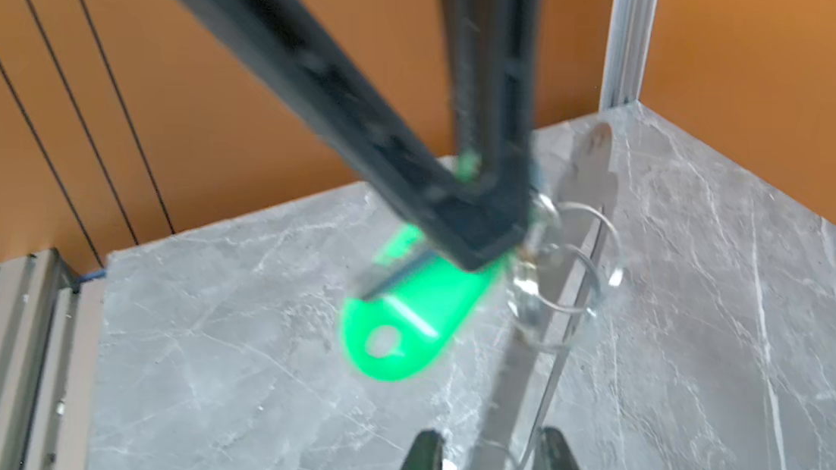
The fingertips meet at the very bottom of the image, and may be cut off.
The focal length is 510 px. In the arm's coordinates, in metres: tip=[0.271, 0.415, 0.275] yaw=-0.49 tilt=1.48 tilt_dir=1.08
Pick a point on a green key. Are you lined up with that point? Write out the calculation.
Green key: at (414, 311)
Where the gripper would land if lowered straight down: below the image
Gap right in the image ≈ -0.013 m
Gap up in the image ≈ 0.014 m
Image right, in the arm's axes = (cos(yaw), sin(yaw)) = (cos(-0.49), sin(-0.49)) = (0.882, -0.471)
Image up, in the arm's axes = (-sin(yaw), cos(yaw)) = (0.471, 0.882)
Move = gap right × image right + gap up × image up = -0.013 × (0.882, -0.471) + 0.014 × (0.471, 0.882) = (-0.005, 0.018) m
Goal = tip + move = (0.271, 0.415) + (-0.005, 0.018) = (0.266, 0.433) m
Length of the move = √((-0.005)² + 0.018²) = 0.019 m
Lined up (within 0.02 m)? 0.019 < 0.02, so yes
